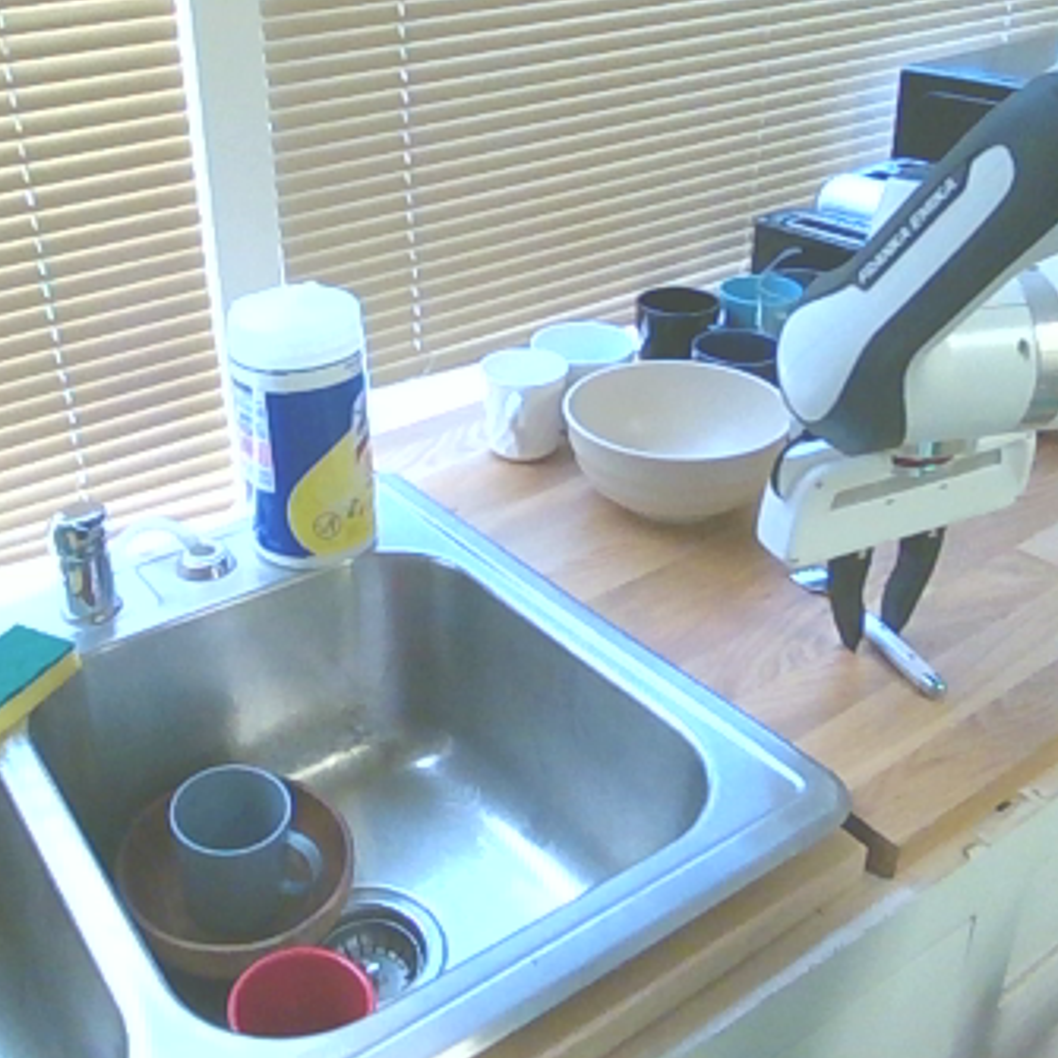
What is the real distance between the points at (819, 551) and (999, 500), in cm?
14.7
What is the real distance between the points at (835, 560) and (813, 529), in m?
0.065
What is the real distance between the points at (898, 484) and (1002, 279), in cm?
28.5
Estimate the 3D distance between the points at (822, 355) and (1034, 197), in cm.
15.3
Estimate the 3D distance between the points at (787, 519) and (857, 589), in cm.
10.4
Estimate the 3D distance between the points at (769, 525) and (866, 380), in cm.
20.1
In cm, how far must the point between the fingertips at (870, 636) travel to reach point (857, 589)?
6.6
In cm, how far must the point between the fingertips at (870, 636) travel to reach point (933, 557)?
7.5
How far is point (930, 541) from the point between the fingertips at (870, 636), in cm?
8.6
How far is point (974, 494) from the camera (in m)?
0.839
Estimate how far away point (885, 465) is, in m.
0.797
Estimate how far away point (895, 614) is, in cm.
89.1
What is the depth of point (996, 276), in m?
0.557
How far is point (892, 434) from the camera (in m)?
0.653
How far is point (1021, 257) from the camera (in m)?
0.545
